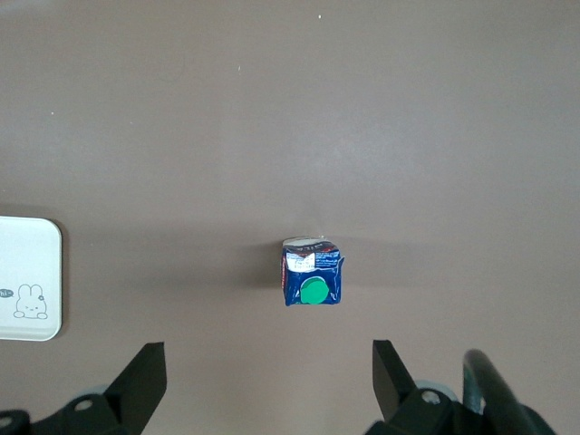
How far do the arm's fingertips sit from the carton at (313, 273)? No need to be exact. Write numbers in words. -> Two hundred fifty-one millimetres.
